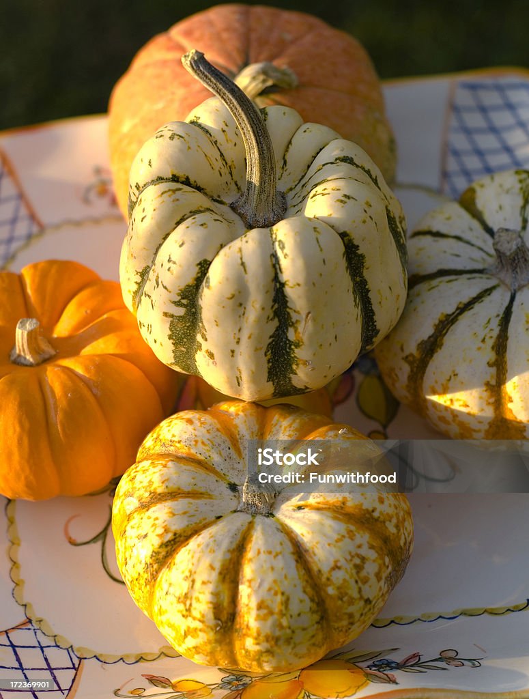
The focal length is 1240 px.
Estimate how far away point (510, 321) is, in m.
0.412
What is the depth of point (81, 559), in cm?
42.6
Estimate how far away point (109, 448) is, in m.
0.425
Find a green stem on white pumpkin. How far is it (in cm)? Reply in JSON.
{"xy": [254, 143], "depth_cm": 39.6}
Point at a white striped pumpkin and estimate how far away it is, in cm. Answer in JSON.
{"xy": [263, 259], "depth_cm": 37.5}
